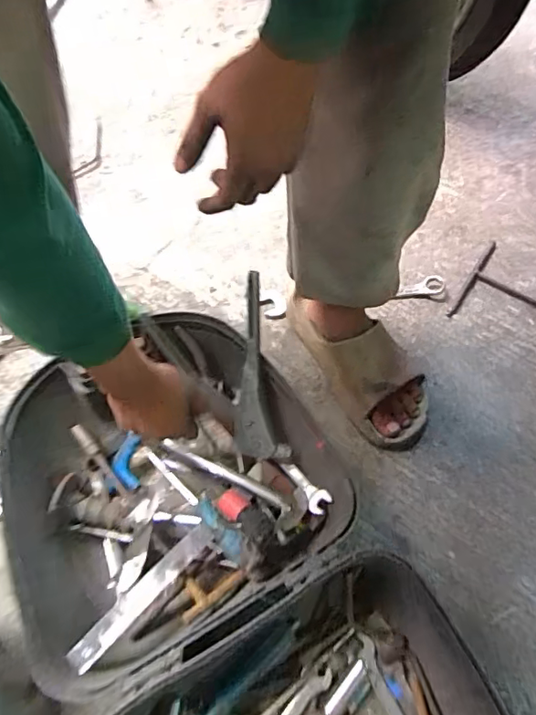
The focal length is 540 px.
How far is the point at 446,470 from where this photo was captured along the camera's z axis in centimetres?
75.4

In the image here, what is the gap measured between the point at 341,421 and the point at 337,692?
0.348m

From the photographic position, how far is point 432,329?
0.871 metres

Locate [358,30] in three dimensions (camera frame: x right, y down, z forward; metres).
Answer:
(0.069, -0.247, 0.400)

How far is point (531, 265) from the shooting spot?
922 millimetres

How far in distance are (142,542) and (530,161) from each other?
0.992 m

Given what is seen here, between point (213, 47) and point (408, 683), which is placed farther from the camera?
point (213, 47)

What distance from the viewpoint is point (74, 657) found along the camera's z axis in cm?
58.3

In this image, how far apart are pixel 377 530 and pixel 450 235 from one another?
55.5 centimetres

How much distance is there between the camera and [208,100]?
0.412 meters

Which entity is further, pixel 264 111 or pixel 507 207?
pixel 507 207

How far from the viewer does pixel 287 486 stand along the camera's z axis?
0.708 m

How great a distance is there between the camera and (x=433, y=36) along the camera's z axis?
1.314 ft

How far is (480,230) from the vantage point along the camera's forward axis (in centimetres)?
97.3

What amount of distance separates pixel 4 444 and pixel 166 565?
23.7 centimetres

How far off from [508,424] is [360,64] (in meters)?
0.562

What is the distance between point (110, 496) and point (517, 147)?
994mm

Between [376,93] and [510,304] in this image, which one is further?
[510,304]

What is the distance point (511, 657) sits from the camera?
0.642m

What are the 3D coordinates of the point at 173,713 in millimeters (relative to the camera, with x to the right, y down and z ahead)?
(-95, 366, 579)

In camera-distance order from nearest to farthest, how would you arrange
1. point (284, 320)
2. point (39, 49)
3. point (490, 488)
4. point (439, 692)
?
point (39, 49) → point (439, 692) → point (490, 488) → point (284, 320)

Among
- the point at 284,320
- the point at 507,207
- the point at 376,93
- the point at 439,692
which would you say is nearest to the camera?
the point at 376,93

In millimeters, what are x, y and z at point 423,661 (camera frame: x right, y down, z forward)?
(176, 342, 612)
